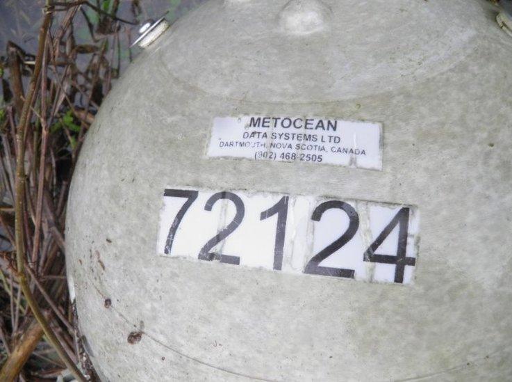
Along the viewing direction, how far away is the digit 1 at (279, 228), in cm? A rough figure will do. 60cm
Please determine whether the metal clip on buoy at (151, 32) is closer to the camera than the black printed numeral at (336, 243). no
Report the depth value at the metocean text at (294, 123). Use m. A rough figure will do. 0.61m
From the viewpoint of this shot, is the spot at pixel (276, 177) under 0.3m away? no
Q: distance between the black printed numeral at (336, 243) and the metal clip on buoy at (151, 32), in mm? 276mm
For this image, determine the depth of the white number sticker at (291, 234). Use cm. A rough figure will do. 60cm
